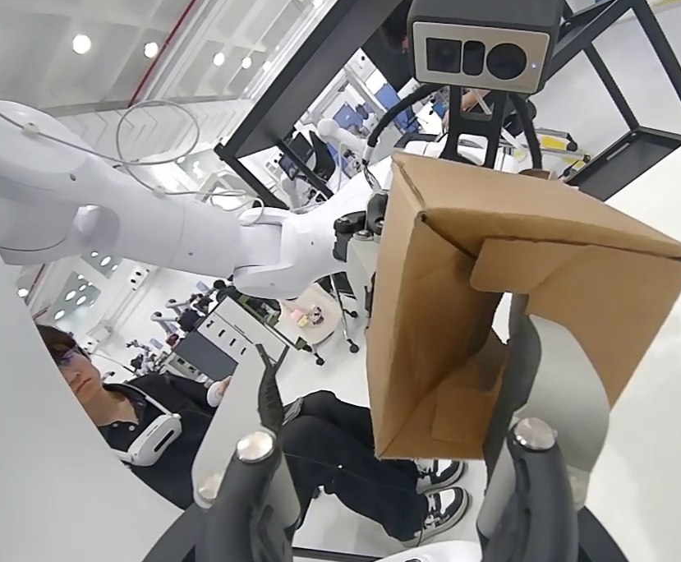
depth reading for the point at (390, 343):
116 millimeters
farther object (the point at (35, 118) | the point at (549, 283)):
the point at (35, 118)
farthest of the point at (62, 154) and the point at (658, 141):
the point at (658, 141)
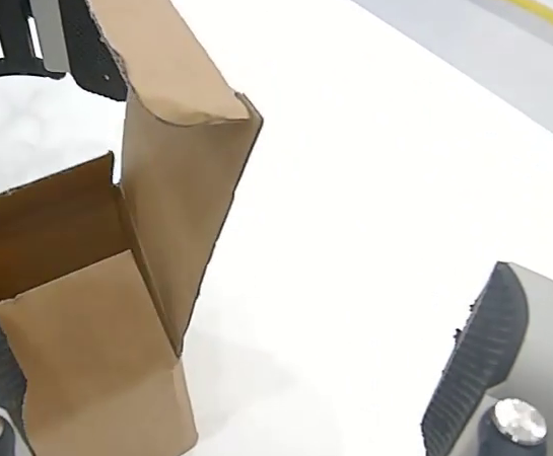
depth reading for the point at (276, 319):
256 millimeters
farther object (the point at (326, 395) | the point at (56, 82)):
the point at (56, 82)
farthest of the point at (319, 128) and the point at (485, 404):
the point at (319, 128)
